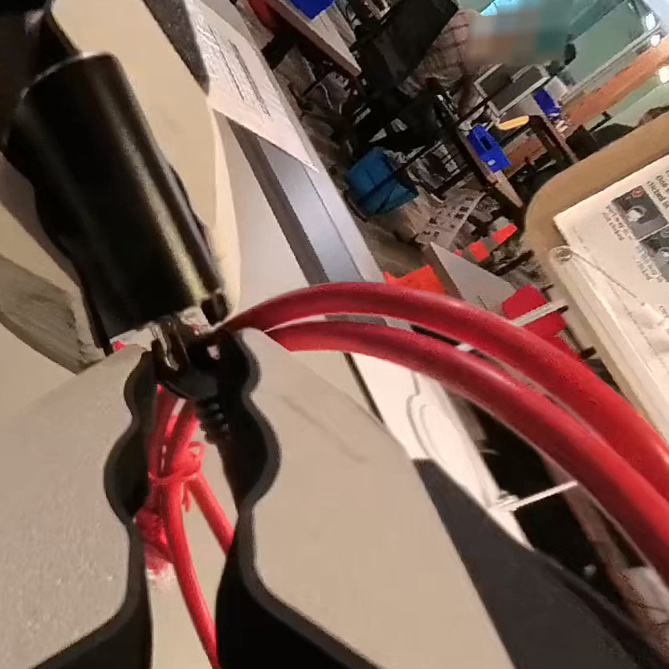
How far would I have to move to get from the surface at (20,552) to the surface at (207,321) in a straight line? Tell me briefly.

Roughly 7 centimeters.

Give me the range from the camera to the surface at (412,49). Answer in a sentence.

It's about 407 centimeters away.

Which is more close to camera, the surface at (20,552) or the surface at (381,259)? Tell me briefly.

Closer: the surface at (20,552)

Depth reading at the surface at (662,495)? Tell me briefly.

Approximately 10 centimeters.

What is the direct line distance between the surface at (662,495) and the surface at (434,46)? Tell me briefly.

432 centimeters or so.

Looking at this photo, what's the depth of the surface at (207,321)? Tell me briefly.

About 13 centimeters from the camera.

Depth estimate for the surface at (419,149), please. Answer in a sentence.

It's 444 centimeters away.

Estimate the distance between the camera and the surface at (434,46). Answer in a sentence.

Its depth is about 407 centimeters.

